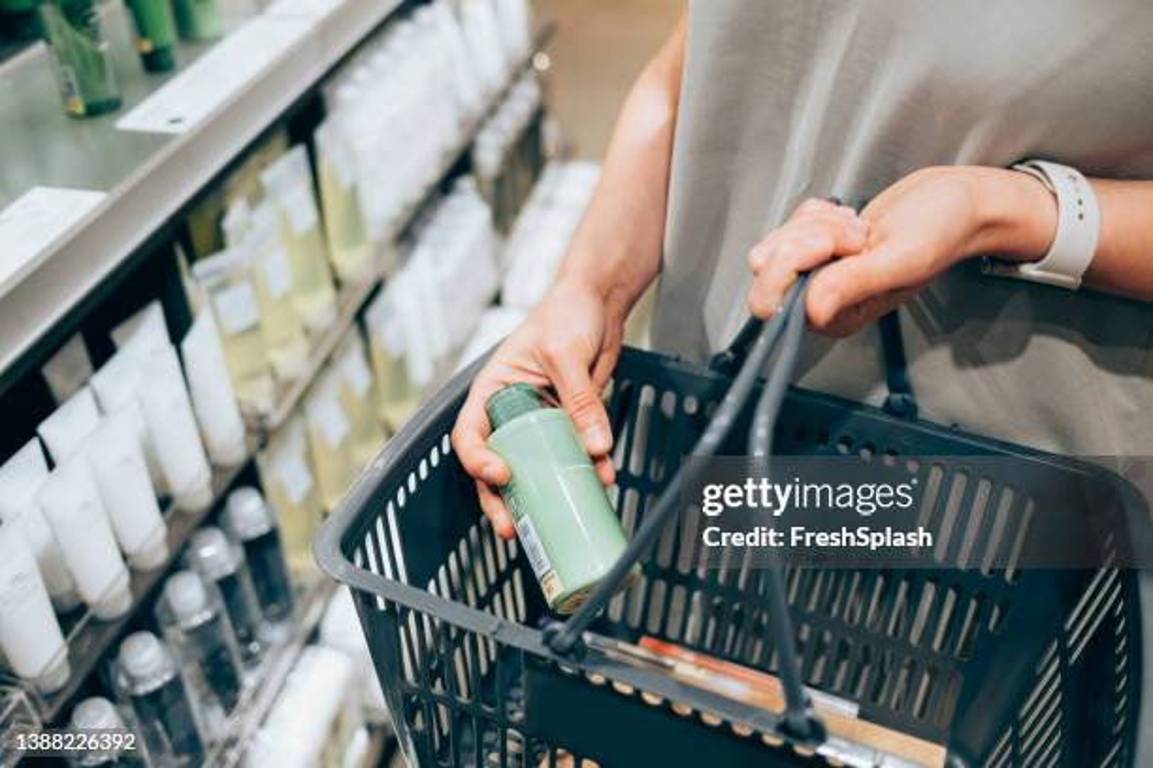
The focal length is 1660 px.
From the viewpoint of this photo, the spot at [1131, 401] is 3.2 feet away.
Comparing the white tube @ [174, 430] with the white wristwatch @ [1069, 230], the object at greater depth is the white tube.
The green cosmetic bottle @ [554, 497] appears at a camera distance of 3.1 feet.
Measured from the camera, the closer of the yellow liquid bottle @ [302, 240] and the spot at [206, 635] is the spot at [206, 635].
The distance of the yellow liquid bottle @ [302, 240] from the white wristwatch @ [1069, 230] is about 2.7 feet.
